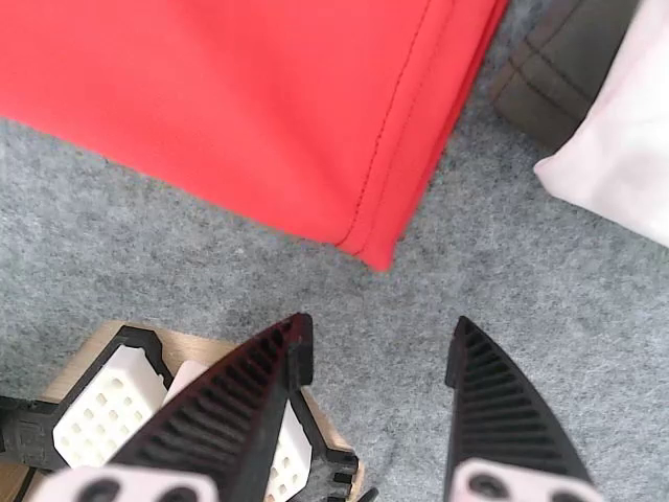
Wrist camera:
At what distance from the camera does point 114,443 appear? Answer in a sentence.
I'd say 19.6 cm.

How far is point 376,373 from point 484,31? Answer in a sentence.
They're about 13.3 cm apart.

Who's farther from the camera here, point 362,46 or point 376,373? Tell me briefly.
Looks like point 376,373.

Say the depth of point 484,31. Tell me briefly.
Roughly 13.8 cm.

